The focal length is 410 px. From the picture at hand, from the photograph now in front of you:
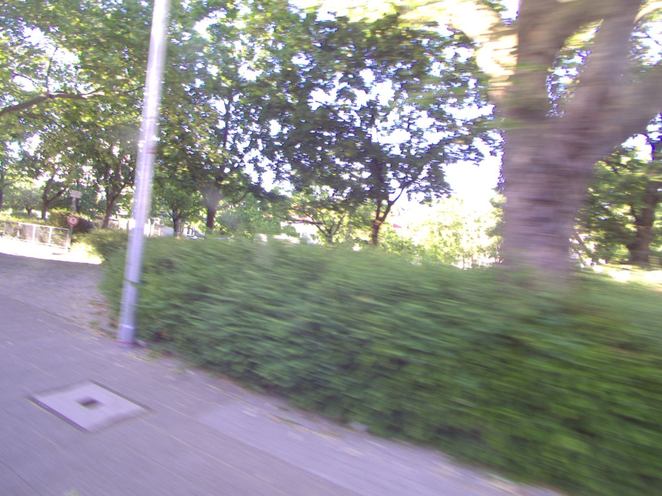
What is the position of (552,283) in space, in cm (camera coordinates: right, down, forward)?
(167, 26, 316)

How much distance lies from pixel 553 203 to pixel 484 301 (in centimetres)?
102

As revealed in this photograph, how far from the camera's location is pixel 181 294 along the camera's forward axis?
473 centimetres

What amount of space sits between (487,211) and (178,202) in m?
46.4

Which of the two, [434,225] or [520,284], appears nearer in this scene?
[520,284]

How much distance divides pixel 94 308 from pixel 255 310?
14.6 ft

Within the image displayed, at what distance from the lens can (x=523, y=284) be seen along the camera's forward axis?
11.8 ft

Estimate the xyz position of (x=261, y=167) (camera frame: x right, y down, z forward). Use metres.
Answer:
(-3.34, -3.69, 19.49)

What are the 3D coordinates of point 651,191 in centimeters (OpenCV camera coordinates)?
(958, -161, 1272)

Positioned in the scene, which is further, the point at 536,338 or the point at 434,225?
the point at 434,225

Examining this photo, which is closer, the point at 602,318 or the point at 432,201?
the point at 602,318

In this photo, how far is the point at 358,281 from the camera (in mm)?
4027

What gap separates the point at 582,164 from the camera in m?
3.33

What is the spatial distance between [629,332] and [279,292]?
9.52 feet

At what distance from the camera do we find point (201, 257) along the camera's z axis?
17.9 feet

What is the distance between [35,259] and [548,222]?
16692mm

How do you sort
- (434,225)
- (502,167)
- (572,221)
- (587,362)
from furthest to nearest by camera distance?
(434,225) → (502,167) → (572,221) → (587,362)

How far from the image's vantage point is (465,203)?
243 ft

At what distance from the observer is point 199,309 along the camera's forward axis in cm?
469

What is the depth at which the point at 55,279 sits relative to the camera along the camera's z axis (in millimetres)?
9843

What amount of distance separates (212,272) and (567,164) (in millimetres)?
3819

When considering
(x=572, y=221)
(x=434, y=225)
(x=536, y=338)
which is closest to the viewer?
(x=536, y=338)

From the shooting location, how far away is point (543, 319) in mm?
3127
